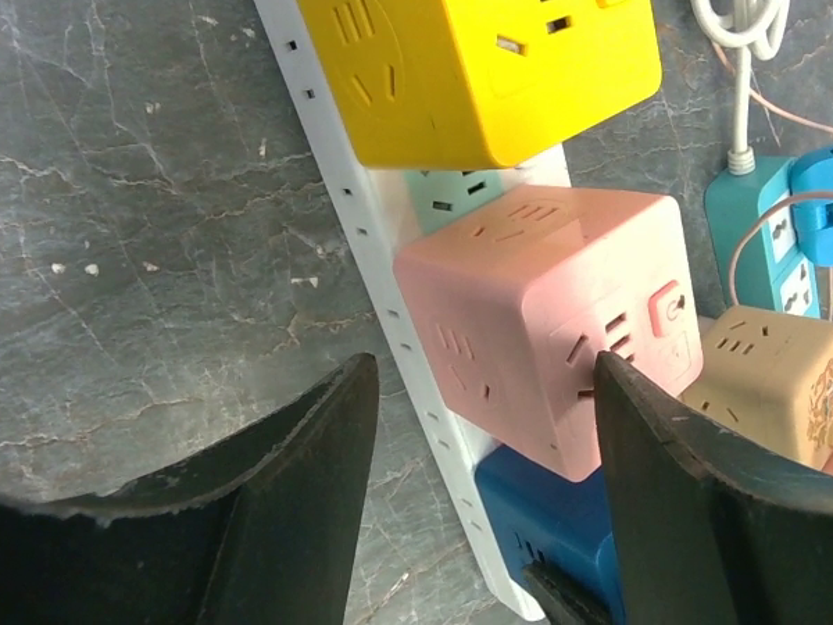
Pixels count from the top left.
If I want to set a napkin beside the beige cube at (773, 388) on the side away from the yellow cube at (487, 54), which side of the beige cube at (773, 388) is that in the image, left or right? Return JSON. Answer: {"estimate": "right"}
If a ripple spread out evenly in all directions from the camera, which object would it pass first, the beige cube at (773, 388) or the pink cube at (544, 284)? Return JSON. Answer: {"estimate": "the pink cube"}
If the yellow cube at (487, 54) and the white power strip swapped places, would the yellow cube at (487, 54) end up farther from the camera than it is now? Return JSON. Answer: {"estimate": "yes"}
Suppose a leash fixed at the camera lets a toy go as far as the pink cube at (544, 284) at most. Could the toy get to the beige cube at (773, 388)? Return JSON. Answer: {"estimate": "no"}
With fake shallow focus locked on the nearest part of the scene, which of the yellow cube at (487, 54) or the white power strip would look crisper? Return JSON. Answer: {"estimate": "the yellow cube"}
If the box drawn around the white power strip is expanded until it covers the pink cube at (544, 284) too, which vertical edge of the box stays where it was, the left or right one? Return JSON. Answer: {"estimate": "left"}
